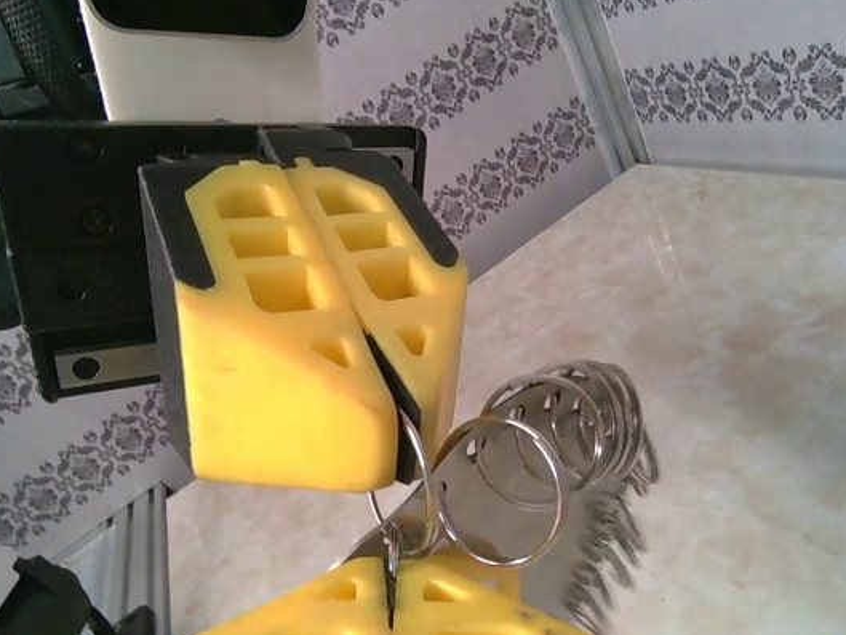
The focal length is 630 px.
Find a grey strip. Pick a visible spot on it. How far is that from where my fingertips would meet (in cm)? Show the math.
Where the fingertips would meet: pixel (394, 594), depth ≈ 9.3 cm
Grey strip: pixel (826, 82), depth ≈ 54.8 cm
Ahead = object depth - fingertip depth = 54.8 - 9.3 = 45.5 cm
Right of the fingertips ≈ 38.3 cm
Down from the fingertips ≈ -27.7 cm
Distance = √(ahead² + right² + down²) = √(45.5² + 38.3² + (-27.7)²) = 65.6 cm
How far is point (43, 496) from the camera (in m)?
0.723
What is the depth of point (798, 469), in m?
0.359
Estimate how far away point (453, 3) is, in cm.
70.3
